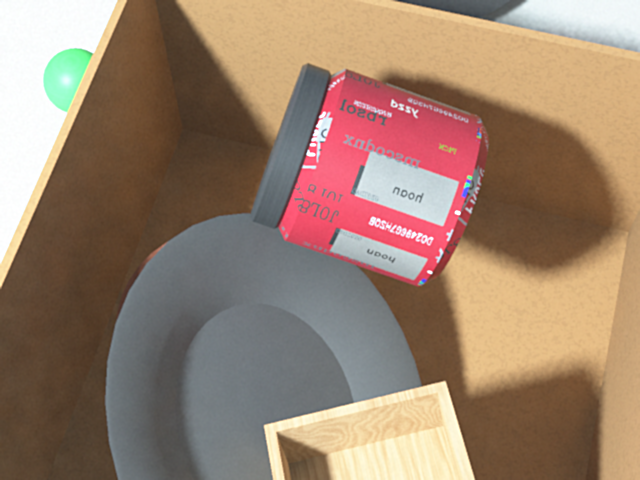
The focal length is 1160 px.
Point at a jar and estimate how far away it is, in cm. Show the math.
Pixel: (372, 174)
Edges: (275, 140), (471, 209)
Span in the image = sqrt((471 - 275)^2 + (209 - 140)^2) = 208 px
Physical span: about 9.5 cm
Distance from the camera = focal length * physical span / span in the image = 1160 * 9.5 / 208 = 53.0 cm
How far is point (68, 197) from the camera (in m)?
0.579
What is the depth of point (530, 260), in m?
0.710
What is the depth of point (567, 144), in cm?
65.4
